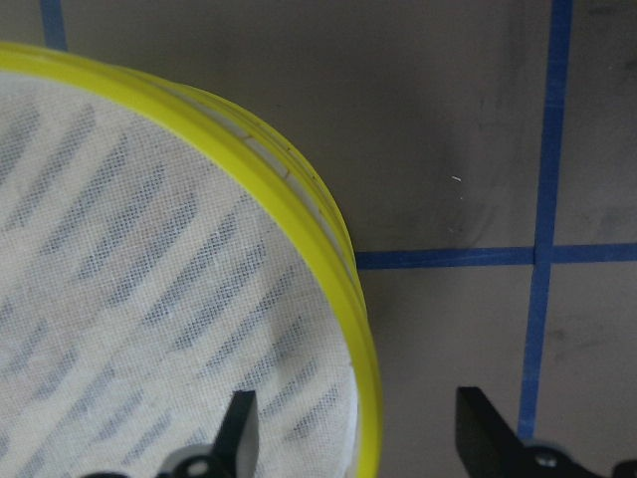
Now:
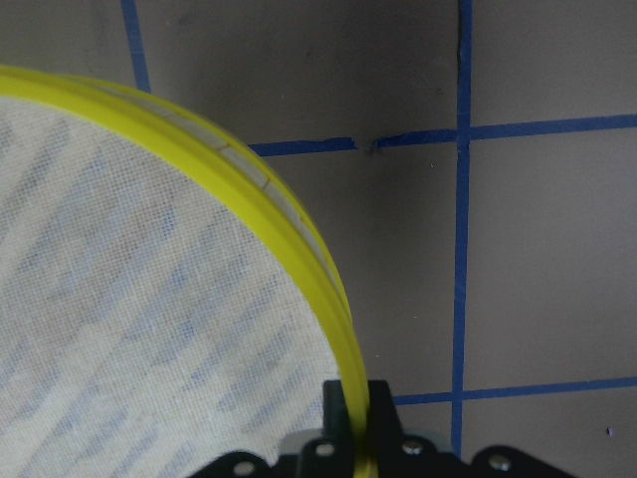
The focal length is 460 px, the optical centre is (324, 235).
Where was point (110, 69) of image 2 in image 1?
[512, 127]
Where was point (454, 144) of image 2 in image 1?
out of view
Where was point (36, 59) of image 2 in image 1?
[406, 107]
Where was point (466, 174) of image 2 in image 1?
out of view
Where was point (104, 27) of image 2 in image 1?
[518, 67]
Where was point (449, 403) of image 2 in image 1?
out of view
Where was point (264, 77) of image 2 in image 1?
out of view
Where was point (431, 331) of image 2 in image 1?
out of view
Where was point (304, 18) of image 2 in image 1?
out of view
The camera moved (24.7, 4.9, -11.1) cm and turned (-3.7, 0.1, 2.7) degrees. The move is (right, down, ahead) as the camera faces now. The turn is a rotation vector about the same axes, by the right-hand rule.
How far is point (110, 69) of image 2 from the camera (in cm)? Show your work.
In image 1: (512, 127)
Lens distortion: small
With the camera's turn undone = (512, 127) rotated by (3.7, -0.1, -2.7) degrees = (508, 86)
Shift in x = 508 - 110 = 398 px
Pixels from centre = 508 - 324 = 184 px
Depth = (focal length * move right - pixels from centre * move ahead) / shift = (460 * 24.7 - 184 * (-11.1)) / 398 = (11362 - (-2042.4)) / 398 = 13404.4 / 398 = 33.7 cm
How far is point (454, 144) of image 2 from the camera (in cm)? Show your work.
In image 1: out of view, so can't triangulate
Estimated depth: about 35.7 cm
